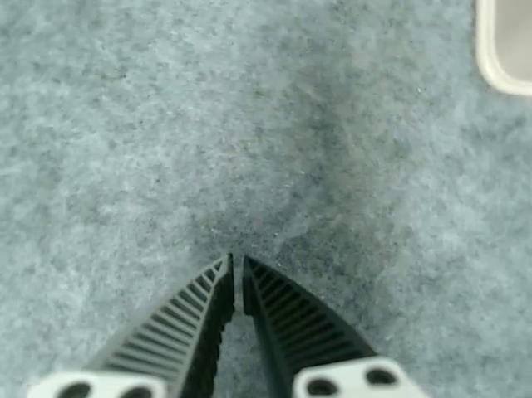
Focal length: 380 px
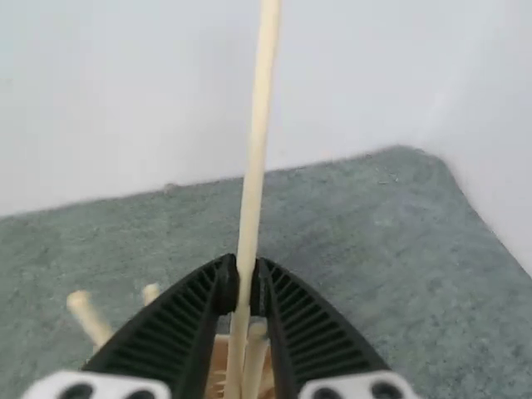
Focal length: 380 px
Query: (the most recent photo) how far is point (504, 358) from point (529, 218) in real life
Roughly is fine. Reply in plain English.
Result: Approximately 16 centimetres.
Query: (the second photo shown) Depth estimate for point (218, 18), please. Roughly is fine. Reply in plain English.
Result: Roughly 28 centimetres from the viewpoint.
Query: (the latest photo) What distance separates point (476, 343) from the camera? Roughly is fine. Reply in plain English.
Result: It's 31 centimetres away.
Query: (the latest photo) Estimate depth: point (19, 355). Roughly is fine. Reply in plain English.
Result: 27 centimetres or so.
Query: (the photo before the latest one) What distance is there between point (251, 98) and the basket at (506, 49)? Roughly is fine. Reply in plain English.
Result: It comes to 13 centimetres.
